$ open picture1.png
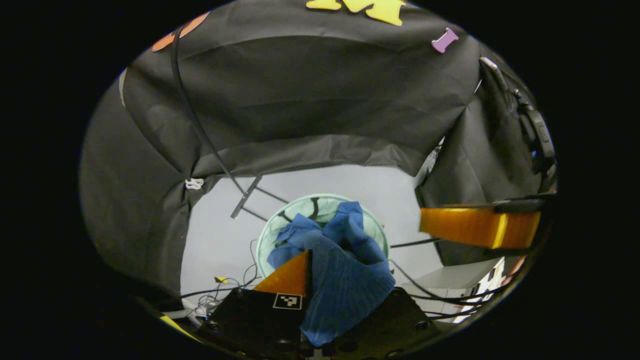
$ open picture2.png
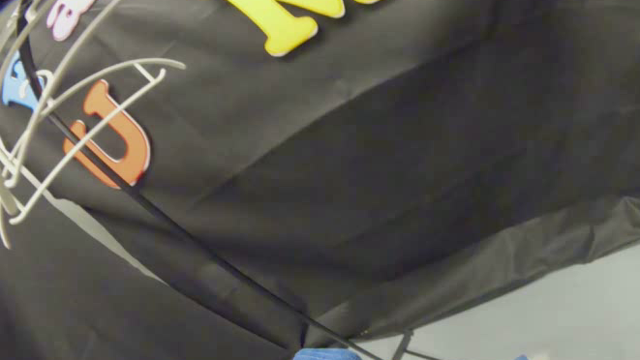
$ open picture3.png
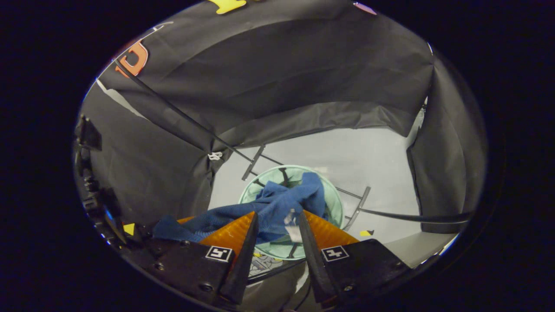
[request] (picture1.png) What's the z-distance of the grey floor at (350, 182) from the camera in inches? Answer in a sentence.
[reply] The distance between the camera and the grey floor at (350, 182) comes out to 39.5 inches.
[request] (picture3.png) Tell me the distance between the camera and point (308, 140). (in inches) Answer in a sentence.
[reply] From where the picture was taken, point (308, 140) is about 44.6 inches away.
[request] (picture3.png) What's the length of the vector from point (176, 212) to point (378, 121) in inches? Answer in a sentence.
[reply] The distance of point (176, 212) from point (378, 121) is about 74.4 inches.
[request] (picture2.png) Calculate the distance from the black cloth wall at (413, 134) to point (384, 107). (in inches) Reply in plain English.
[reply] Straight-line distance, the black cloth wall at (413, 134) to point (384, 107): 4.2 inches.
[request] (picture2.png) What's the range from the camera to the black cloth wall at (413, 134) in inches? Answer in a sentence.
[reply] The black cloth wall at (413, 134) sits 27.4 inches from the camera.
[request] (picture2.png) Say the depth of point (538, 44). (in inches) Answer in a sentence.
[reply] Point (538, 44) appears at a camera distance of 19.9 inches.
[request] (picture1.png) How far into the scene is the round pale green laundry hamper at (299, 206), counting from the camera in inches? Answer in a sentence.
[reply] The depth of the round pale green laundry hamper at (299, 206) is 16.6 inches.
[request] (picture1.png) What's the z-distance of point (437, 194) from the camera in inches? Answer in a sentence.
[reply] Relative to the camera, point (437, 194) sits at a depth of 33.6 inches.
